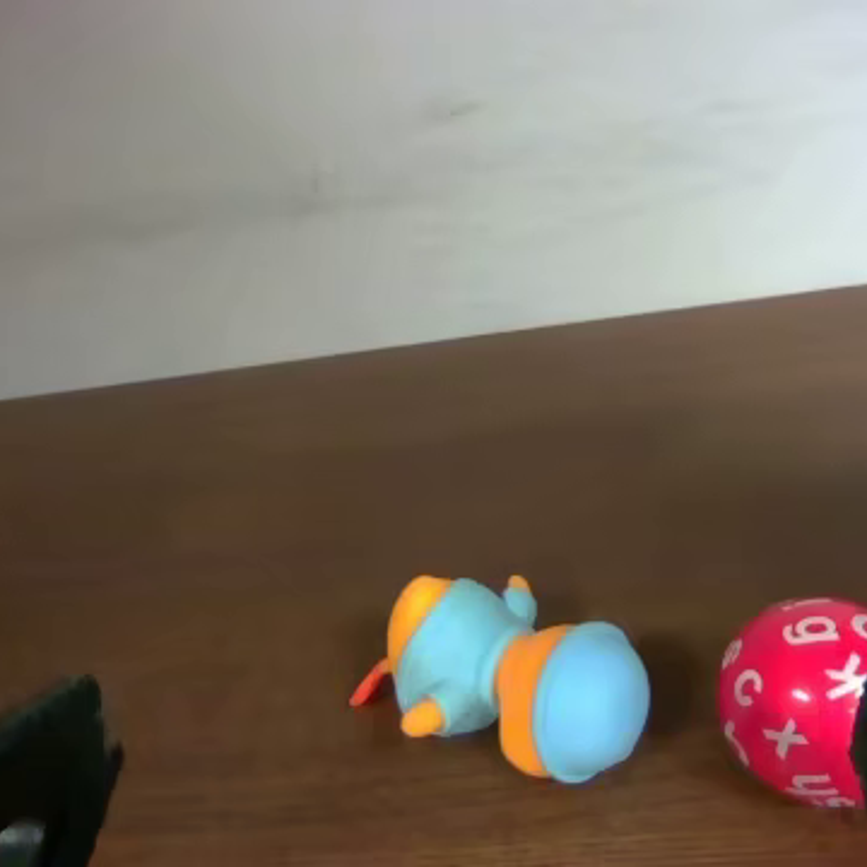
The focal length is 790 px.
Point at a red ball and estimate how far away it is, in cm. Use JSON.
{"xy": [803, 658], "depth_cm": 23.7}
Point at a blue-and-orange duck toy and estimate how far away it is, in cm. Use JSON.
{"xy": [555, 682], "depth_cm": 25.3}
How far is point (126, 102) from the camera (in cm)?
54.8
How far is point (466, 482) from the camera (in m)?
0.445
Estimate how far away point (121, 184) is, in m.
0.575
